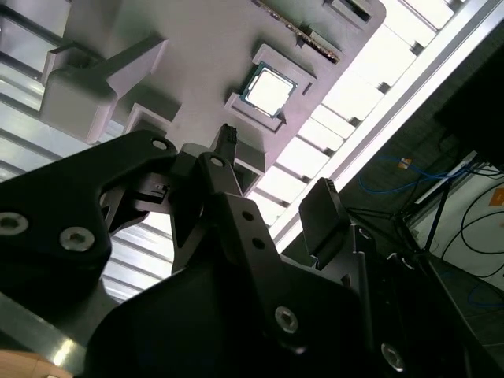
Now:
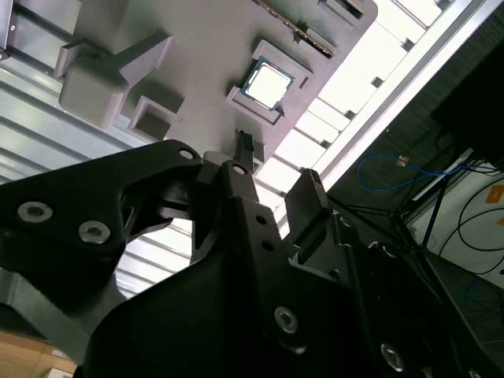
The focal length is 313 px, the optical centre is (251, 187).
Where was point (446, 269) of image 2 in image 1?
[448, 272]
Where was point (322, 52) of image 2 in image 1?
[327, 56]
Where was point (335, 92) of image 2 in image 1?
[339, 98]
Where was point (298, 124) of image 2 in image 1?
[301, 131]
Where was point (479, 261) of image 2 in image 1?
[482, 264]
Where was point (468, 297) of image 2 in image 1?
[470, 300]
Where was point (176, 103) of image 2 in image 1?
[171, 110]
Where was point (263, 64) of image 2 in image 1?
[264, 70]
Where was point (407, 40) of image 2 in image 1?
[416, 44]
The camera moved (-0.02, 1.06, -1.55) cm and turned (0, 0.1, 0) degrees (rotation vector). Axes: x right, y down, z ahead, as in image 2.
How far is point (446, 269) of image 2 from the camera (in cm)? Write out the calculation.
In image 1: (448, 272)
Lens distortion: small
With the camera's turn undone = (448, 272) rotated by (0, -0.1, 0) degrees = (447, 272)
Disparity in y = 272 − 269 = 3 px, too small to triangulate
Estimated depth ≈ 168.2 cm
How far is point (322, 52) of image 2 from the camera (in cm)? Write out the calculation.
In image 1: (327, 56)
Lens distortion: small
With the camera's turn undone = (327, 56) rotated by (0, -0.1, 0) degrees = (326, 56)
Disparity in x = 326 − 322 = 4 px, too small to triangulate
Estimated depth ≈ 26.0 cm
